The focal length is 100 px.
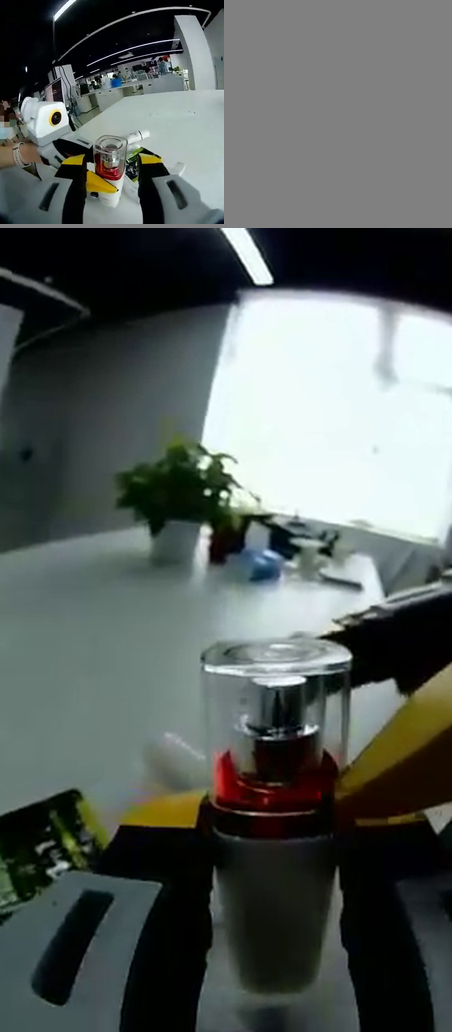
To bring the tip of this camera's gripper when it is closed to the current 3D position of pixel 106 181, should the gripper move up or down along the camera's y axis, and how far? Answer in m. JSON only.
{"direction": "down", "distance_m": 0.031}

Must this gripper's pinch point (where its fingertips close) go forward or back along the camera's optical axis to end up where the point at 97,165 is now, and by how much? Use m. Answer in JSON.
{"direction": "back", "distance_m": 0.021}

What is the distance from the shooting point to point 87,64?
16.148ft

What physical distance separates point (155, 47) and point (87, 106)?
4651 mm

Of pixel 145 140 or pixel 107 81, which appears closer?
pixel 145 140

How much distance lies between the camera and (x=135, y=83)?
2.54 meters

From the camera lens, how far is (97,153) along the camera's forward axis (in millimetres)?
103

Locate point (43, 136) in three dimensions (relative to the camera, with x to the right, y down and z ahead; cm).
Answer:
(-10.3, 3.8, 11.9)

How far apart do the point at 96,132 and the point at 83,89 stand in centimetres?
333.9

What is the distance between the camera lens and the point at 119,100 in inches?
42.59

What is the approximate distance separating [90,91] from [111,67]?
2460 millimetres

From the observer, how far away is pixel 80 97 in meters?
3.54

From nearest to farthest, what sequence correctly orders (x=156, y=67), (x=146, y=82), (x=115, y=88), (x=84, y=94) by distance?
(x=146, y=82) → (x=115, y=88) → (x=84, y=94) → (x=156, y=67)

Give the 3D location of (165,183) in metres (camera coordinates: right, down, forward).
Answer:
(0.037, 0.049, 0.047)

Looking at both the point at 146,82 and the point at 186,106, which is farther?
the point at 146,82

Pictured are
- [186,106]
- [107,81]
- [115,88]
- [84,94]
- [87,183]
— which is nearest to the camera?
[87,183]

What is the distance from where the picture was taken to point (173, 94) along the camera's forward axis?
0.78m

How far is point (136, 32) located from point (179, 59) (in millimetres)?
3082

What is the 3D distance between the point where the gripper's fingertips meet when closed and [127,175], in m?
0.16

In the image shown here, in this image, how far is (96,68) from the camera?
205.35 inches

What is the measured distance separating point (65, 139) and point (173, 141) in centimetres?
33.2

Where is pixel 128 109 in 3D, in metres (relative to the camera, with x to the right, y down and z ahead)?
(0.128, -0.023, 0.754)

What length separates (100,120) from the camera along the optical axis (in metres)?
0.68

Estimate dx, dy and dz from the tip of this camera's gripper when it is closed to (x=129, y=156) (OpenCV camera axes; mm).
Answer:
(44, 90, 166)

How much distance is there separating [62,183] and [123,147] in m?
0.07

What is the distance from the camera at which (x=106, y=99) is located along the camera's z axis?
9.780 feet

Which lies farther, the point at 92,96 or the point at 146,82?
the point at 92,96
